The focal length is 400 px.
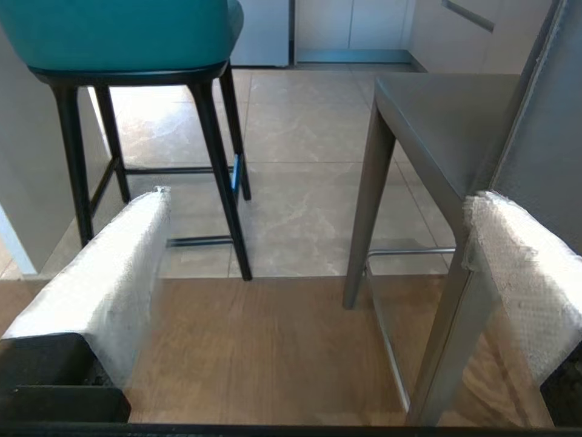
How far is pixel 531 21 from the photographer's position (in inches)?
49.32

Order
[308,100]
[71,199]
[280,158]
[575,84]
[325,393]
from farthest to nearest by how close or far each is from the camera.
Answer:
[308,100], [280,158], [71,199], [325,393], [575,84]

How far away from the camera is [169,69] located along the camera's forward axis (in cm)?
69.0

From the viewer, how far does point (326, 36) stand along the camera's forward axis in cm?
233.1

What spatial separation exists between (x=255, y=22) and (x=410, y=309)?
1868 millimetres

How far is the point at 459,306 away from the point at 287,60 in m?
2.21

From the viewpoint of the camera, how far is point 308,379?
823 mm

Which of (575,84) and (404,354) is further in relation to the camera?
(404,354)

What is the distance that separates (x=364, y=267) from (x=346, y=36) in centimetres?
187.3

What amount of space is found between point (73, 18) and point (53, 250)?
713 mm

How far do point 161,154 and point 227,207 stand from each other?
0.76 metres

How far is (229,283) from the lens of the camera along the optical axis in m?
1.02

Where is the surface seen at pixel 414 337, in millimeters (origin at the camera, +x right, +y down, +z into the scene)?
(287, 276, 905)

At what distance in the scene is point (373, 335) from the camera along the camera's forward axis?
0.91 metres

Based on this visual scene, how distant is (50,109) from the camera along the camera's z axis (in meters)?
1.08

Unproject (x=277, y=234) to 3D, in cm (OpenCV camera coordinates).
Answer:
(-3.8, 4.9, 117.9)

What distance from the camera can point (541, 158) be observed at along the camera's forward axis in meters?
0.28

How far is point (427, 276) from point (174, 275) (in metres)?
0.67

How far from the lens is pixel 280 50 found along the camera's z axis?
90.32 inches

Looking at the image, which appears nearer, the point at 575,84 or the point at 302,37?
the point at 575,84

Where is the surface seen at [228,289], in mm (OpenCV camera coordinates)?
(-160, 182, 1009)

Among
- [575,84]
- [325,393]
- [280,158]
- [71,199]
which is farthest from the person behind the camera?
[280,158]

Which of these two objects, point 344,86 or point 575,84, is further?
point 344,86
